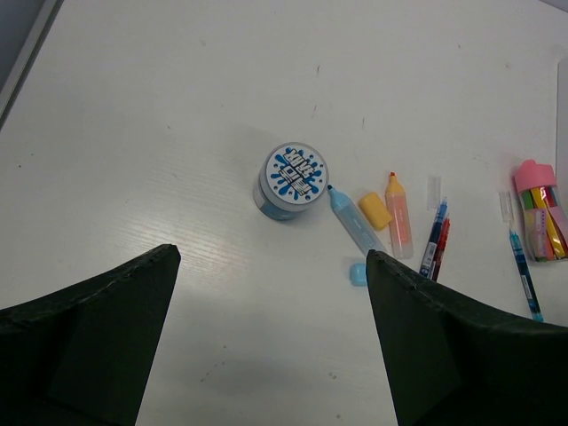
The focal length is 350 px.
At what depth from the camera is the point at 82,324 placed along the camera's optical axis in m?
0.082

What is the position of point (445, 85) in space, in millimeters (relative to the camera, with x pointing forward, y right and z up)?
(474, 222, 179)

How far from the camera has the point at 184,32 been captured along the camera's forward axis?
1.326ft

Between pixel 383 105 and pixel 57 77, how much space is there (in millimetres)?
376

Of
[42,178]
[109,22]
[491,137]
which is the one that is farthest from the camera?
[491,137]

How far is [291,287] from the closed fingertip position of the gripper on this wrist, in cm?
23.3

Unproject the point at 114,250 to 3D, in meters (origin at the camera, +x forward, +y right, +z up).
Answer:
(0.343, -0.167, -0.034)

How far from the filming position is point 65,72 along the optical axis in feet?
1.200

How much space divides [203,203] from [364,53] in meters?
0.288

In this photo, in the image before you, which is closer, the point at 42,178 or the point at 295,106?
the point at 42,178

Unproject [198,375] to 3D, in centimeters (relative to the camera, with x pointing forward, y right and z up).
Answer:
(33.8, -8.4, -15.6)

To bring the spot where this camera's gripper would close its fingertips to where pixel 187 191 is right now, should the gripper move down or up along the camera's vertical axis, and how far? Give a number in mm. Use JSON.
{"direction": "up", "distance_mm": 43}

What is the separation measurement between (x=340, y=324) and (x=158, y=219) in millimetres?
223

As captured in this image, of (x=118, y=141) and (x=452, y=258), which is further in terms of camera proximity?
(x=452, y=258)

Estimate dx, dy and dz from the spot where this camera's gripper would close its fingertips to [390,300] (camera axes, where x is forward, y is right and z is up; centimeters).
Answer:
(-3.5, 4.1, -1.1)

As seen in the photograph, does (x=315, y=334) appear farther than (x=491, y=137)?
No

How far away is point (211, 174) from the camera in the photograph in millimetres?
379

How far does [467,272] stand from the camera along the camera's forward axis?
1.395 ft

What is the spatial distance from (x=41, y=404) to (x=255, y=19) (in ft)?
1.496

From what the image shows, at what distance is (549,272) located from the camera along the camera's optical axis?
0.451 m

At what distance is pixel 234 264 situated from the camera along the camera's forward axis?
14.40 inches

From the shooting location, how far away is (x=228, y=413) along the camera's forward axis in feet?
1.107

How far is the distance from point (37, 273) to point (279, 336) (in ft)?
0.789

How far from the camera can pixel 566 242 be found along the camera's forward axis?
16.14 inches

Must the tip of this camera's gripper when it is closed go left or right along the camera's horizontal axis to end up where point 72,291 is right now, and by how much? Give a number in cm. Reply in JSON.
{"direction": "left", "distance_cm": 5.1}

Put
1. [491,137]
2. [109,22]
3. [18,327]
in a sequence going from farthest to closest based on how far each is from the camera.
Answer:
1. [491,137]
2. [109,22]
3. [18,327]
